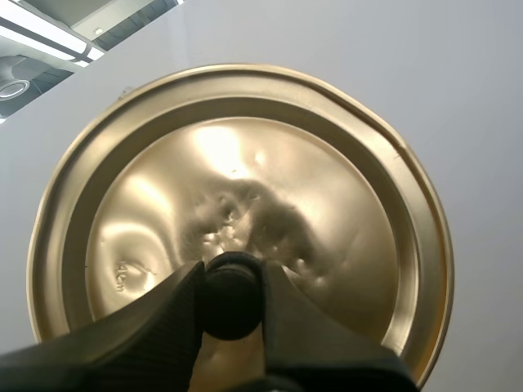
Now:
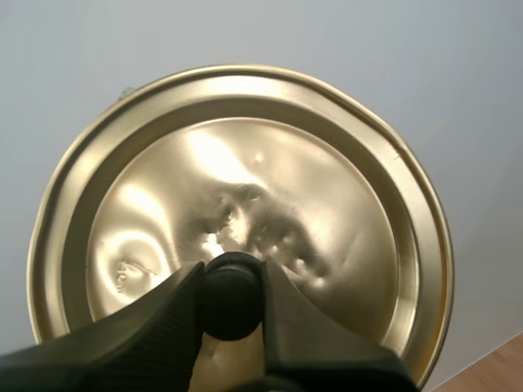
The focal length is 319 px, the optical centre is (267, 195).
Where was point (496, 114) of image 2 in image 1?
out of view
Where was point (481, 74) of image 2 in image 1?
out of view
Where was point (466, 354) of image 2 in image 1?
out of view
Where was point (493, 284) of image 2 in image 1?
out of view
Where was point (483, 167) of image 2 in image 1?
out of view
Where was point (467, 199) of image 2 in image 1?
out of view
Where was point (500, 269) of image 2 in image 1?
out of view
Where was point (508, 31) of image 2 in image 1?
out of view
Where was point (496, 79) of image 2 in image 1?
out of view
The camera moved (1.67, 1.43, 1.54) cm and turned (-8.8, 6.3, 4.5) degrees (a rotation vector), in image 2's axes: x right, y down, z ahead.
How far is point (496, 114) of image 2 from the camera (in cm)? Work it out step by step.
Same point in image 1: out of view, so can't triangulate
Depth ≈ 37.5 cm
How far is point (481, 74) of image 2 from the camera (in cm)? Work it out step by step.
Same point in image 1: out of view, so can't triangulate
Depth ≈ 35.2 cm
